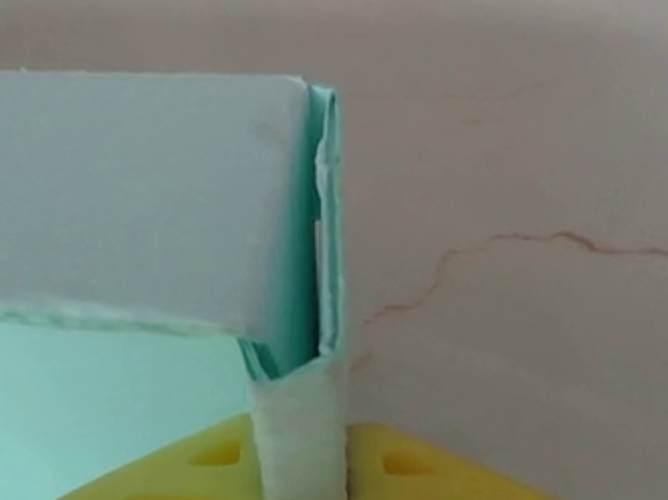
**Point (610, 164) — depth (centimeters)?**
about 17.0 cm

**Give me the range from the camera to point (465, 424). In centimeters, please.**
about 15.7 cm

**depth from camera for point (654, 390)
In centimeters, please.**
about 15.6 cm

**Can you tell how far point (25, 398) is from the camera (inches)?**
about 4.7 in

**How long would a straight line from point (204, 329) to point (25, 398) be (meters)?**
about 0.076 m

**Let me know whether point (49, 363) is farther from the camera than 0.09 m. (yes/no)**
yes

